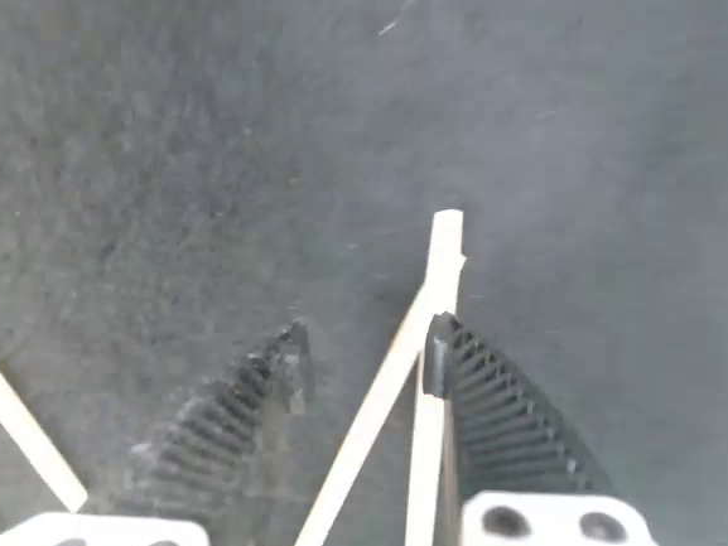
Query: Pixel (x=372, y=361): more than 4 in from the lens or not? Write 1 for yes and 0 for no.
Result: 1
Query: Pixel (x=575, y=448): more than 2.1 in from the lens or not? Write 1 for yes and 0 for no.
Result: 1
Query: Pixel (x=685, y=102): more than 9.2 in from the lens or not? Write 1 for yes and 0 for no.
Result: 0
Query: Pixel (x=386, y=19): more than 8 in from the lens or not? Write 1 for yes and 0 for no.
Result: 0
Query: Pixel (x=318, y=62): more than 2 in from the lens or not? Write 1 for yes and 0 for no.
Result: 1
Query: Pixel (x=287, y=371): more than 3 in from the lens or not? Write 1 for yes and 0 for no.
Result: 1
